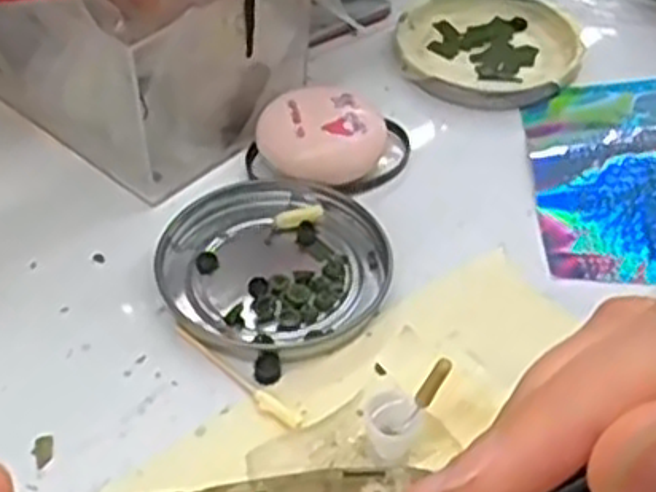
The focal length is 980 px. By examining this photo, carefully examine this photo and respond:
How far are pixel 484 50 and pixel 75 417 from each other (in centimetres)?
25.0

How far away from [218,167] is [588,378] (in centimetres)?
25.4

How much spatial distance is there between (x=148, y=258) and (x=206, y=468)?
0.278 feet

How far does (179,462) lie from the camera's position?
0.292 meters

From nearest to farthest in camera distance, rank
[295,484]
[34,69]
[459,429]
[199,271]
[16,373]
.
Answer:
[295,484]
[459,429]
[16,373]
[199,271]
[34,69]

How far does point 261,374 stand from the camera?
0.311 meters

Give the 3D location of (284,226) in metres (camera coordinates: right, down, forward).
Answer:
(-0.016, -0.007, 0.360)

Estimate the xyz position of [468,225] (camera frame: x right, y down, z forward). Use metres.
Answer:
(0.053, -0.008, 0.367)

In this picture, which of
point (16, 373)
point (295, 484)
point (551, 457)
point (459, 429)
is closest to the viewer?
point (551, 457)

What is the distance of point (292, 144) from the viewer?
365 mm

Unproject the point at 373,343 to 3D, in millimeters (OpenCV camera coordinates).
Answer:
(15, 32, 325)

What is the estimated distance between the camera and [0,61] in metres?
0.404

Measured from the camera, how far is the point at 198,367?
314 mm

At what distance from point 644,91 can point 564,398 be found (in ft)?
0.982

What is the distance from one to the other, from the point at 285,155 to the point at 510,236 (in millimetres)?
88

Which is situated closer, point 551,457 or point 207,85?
point 551,457

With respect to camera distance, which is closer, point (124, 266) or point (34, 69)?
point (124, 266)

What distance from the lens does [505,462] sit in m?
0.143

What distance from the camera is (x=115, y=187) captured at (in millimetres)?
372

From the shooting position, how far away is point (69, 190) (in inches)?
14.75

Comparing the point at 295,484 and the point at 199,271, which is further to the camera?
the point at 199,271

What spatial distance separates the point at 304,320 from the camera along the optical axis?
32.9cm

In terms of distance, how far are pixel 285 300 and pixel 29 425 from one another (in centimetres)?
9.1
